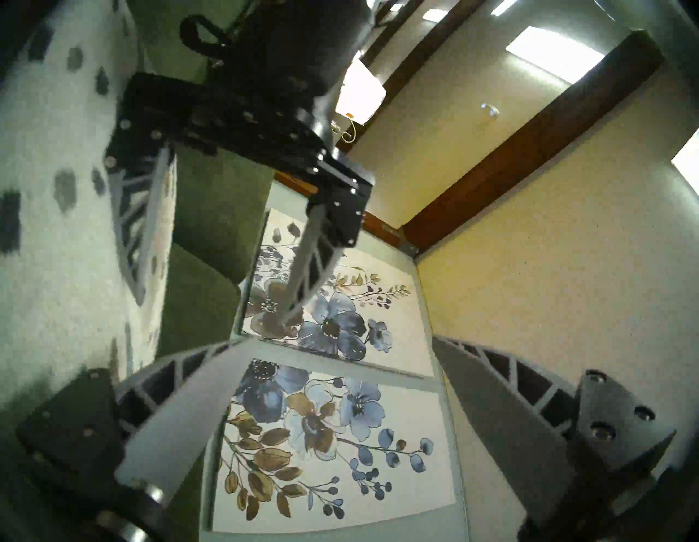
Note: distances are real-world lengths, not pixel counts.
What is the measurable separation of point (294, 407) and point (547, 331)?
4.608ft

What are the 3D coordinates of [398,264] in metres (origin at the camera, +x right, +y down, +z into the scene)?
(0.452, -0.038, 2.225)

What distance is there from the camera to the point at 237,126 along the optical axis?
127 millimetres

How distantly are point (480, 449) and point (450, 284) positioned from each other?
3.747ft

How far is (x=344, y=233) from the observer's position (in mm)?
157

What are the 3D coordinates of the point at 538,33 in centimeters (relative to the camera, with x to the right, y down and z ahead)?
(197.0, -239.4, 201.3)

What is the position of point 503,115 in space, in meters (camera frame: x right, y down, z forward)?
(1.457, -1.411, 2.201)

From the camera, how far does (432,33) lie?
141.82 inches

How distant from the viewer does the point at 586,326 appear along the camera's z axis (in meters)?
1.200

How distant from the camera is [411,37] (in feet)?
14.895

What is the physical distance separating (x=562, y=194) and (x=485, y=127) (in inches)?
46.59

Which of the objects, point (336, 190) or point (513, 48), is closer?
point (336, 190)

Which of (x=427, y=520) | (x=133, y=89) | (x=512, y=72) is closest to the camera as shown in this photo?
(x=133, y=89)

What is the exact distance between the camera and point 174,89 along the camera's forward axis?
107 mm

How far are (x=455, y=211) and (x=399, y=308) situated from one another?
91.7 cm

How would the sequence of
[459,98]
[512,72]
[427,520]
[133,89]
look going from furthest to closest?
[459,98], [512,72], [427,520], [133,89]

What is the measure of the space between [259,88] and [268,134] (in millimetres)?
23

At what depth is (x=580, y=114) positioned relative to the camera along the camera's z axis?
55.17 inches

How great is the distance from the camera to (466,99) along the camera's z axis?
272.9 centimetres

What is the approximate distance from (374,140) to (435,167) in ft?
6.542

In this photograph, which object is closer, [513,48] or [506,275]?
[506,275]

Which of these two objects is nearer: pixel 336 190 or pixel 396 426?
pixel 336 190

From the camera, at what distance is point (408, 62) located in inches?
156.40
